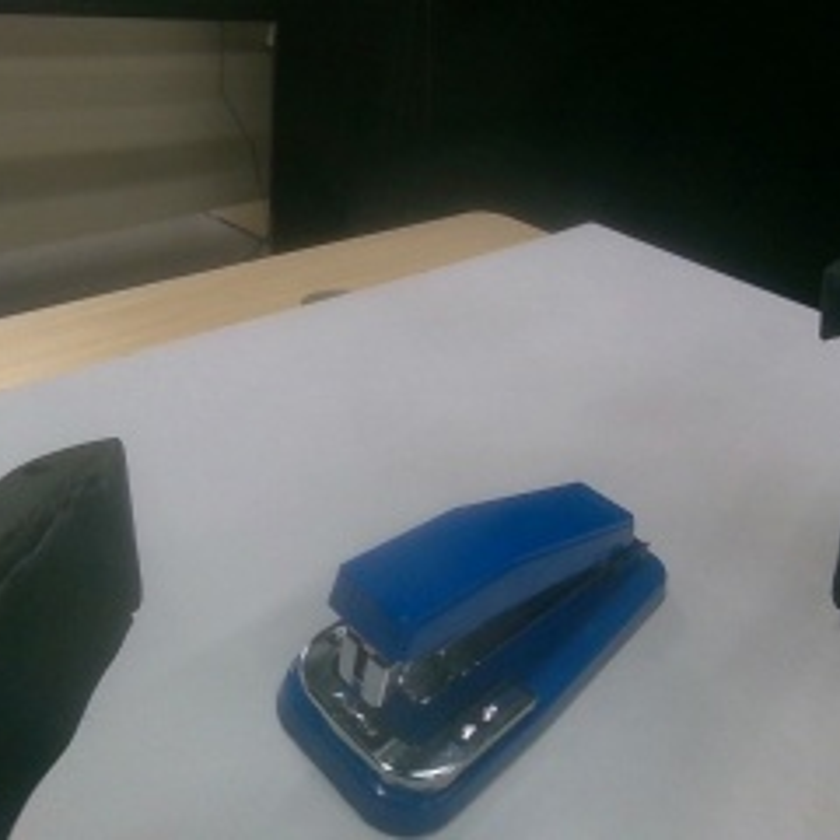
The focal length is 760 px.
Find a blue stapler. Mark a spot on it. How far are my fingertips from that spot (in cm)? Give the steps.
Where the fingertips would meet: pixel (471, 470), depth ≈ 11.4 cm
Blue stapler: pixel (495, 603), depth ≈ 19.0 cm
Ahead = object depth - fingertip depth = 19.0 - 11.4 = 7.6 cm
Right of the fingertips ≈ 1.3 cm
Down from the fingertips ≈ 3.8 cm
Straight-line distance = sqrt(ahead^2 + right^2 + down^2) = sqrt(7.6^2 + 1.3^2 + 3.8^2) = 8.6 cm
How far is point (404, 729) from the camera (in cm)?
18.7
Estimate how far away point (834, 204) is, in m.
0.693
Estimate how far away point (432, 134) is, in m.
1.069
